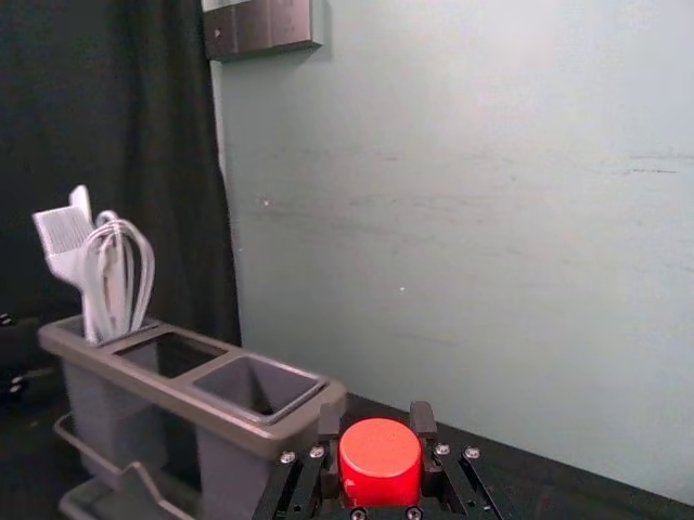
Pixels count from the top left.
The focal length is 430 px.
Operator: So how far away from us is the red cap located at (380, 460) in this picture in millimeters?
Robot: 132
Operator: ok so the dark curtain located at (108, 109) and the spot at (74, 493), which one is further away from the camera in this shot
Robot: dark curtain located at (108, 109)
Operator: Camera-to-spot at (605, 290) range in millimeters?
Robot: 613
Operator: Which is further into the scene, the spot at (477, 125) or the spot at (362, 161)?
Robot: spot at (362, 161)
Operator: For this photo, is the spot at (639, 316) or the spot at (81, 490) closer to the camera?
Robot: spot at (81, 490)
